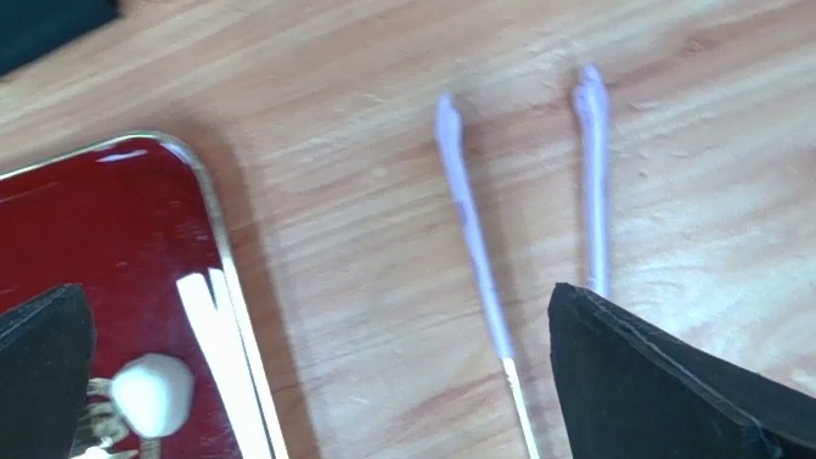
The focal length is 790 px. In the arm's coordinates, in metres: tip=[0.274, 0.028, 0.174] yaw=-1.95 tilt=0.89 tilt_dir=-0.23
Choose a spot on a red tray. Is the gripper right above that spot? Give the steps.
Red tray: pixel (100, 219)
Where the gripper would land: (399, 251)
Offset right in the image ≈ -0.126 m
Offset up in the image ≈ 0.012 m
Image right, in the arm's axes = (cos(yaw), sin(yaw)) = (cos(-1.95), sin(-1.95)) = (-0.370, -0.929)
Image up, in the arm's axes = (-sin(yaw), cos(yaw)) = (0.929, -0.370)
Move = offset right × image right + offset up × image up = -0.126 × (-0.370, -0.929) + 0.012 × (0.929, -0.370) = (0.058, 0.113) m
New position = tip + move = (0.274, 0.028) + (0.058, 0.113) = (0.332, 0.141) m
Length of the move = √(0.058² + 0.113²) = 0.127 m
Lined up (within 0.02 m)? 0.127 ≥ 0.02, so no
